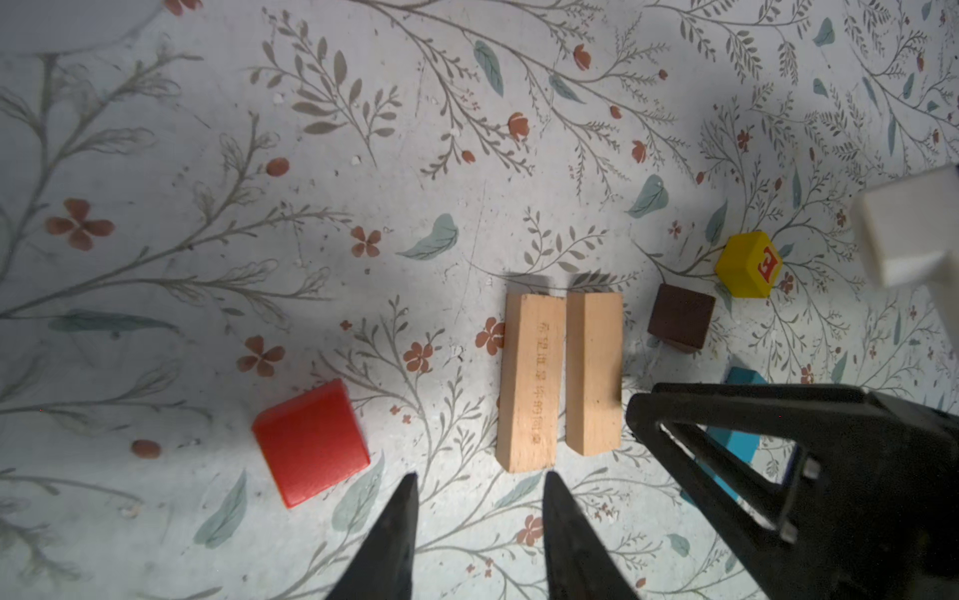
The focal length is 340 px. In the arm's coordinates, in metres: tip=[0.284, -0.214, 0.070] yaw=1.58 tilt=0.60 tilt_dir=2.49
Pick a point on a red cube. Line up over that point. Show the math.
Red cube: at (307, 434)
Where the gripper would land: (424, 425)
Error right in the picture: about -0.045 m
Error up in the picture: about 0.007 m, ignoring height (the point only appears below the landing spot because of the viewpoint)
Picture right, in the arm's axes = (cos(yaw), sin(yaw)) = (cos(1.58), sin(1.58)) = (-0.009, 1.000)
Picture up, in the arm's axes = (-sin(yaw), cos(yaw)) = (-1.000, -0.009)
Move = error right * picture right + error up * picture up = -0.045 * (-0.009, 1.000) + 0.007 * (-1.000, -0.009) = (-0.007, -0.045) m
New position = tip + move = (0.284, -0.214) + (-0.007, -0.045) = (0.277, -0.259) m
Length of the move = sqrt((-0.007)^2 + (-0.045)^2) = 0.046 m
Already lined up (within 0.02 m)? 0.046 >= 0.02, so no
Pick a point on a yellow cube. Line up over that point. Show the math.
Yellow cube: at (750, 263)
Where the gripper would land: (424, 425)
Error right in the picture: about 0.195 m
Error up in the picture: about 0.071 m
Picture right, in the arm's axes = (cos(yaw), sin(yaw)) = (cos(1.58), sin(1.58)) = (-0.009, 1.000)
Picture up, in the arm's axes = (-sin(yaw), cos(yaw)) = (-1.000, -0.009)
Move = error right * picture right + error up * picture up = 0.195 * (-0.009, 1.000) + 0.071 * (-1.000, -0.009) = (-0.073, 0.194) m
New position = tip + move = (0.284, -0.214) + (-0.073, 0.194) = (0.211, -0.020) m
Length of the move = sqrt((-0.073)^2 + 0.194^2) = 0.207 m
Already lined up (within 0.02 m)? 0.207 >= 0.02, so no
